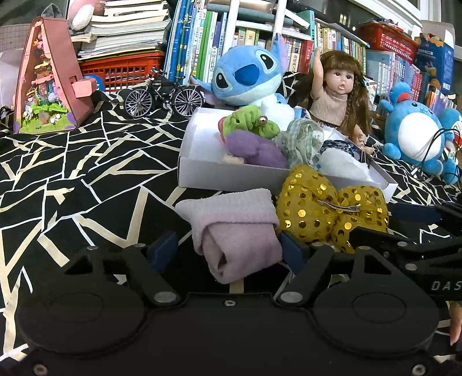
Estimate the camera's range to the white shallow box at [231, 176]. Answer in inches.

8.6 in

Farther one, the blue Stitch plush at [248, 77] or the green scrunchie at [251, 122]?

The blue Stitch plush

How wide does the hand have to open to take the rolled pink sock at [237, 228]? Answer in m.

0.059 m

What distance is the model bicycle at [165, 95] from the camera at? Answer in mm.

427 mm

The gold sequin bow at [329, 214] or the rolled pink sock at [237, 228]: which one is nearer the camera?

The rolled pink sock

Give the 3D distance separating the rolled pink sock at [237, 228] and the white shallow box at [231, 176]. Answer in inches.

3.5 in

